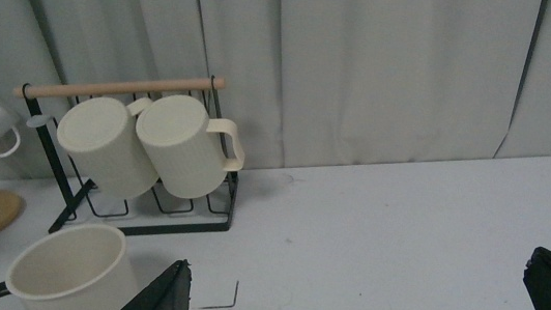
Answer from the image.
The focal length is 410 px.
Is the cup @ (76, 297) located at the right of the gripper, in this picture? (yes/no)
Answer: no
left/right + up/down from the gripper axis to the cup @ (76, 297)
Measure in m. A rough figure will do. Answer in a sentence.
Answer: The gripper should go 0.20 m to the left and 0.18 m down.
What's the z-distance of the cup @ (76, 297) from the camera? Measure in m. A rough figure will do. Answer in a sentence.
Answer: It's 0.33 m away.
